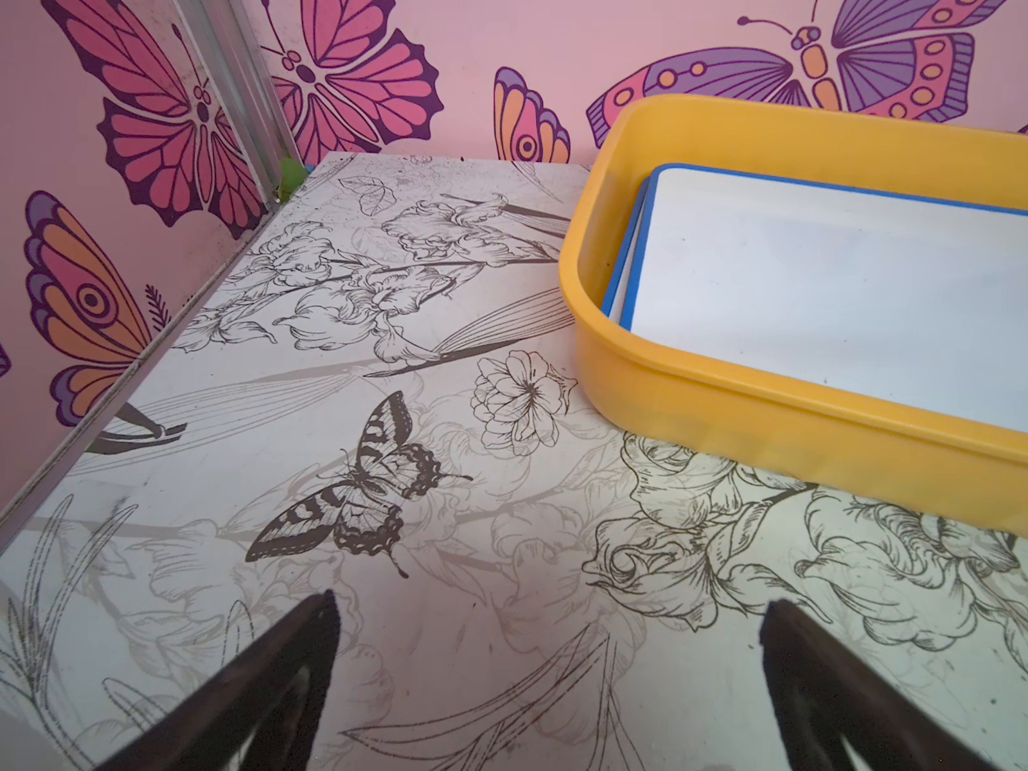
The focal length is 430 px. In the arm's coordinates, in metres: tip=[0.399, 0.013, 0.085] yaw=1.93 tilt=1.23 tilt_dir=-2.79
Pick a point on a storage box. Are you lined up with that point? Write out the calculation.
Storage box: pixel (822, 414)
Going straight down, the gripper lands at: (547, 692)
Offset right in the picture ≈ 0.093 m
Offset up in the picture ≈ 0.065 m
Picture right, in the arm's axes = (cos(yaw), sin(yaw)) = (cos(1.93), sin(1.93)) = (-0.352, 0.936)
Picture up, in the arm's axes = (-sin(yaw), cos(yaw)) = (-0.936, -0.352)
Move = offset right × picture right + offset up × picture up = 0.093 × (-0.352, 0.936) + 0.065 × (-0.936, -0.352) = (-0.094, 0.064) m
New position = tip + move = (0.399, 0.013) + (-0.094, 0.064) = (0.305, 0.077) m
Length of the move = √((-0.094)² + 0.064²) = 0.114 m
Lined up (within 0.02 m)? 0.114 ≥ 0.02, so no
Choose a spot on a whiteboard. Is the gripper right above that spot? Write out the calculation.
Whiteboard: pixel (887, 299)
Going straight down, the gripper lands at: (547, 692)
Offset right in the picture ≈ 0.178 m
Offset up in the picture ≈ 0.155 m
Picture right, in the arm's axes = (cos(yaw), sin(yaw)) = (cos(1.93), sin(1.93)) = (-0.352, 0.936)
Picture up, in the arm's axes = (-sin(yaw), cos(yaw)) = (-0.936, -0.352)
Move = offset right × picture right + offset up × picture up = 0.178 × (-0.352, 0.936) + 0.155 × (-0.936, -0.352) = (-0.208, 0.112) m
New position = tip + move = (0.399, 0.013) + (-0.208, 0.112) = (0.191, 0.125) m
Length of the move = √((-0.208)² + 0.112²) = 0.236 m
Lined up (within 0.02 m)? 0.236 ≥ 0.02, so no
